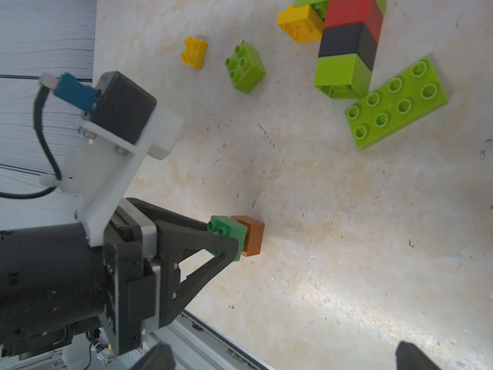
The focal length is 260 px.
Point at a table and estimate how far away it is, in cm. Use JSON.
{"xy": [482, 236], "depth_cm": 15.8}
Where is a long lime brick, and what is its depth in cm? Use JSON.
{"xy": [397, 103], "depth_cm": 17.6}
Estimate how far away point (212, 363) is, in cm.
31.1
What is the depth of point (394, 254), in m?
0.189
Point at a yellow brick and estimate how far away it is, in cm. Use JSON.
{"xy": [299, 23], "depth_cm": 21.4}
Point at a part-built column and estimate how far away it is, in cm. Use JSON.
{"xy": [351, 35], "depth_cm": 17.9}
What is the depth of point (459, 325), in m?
0.164
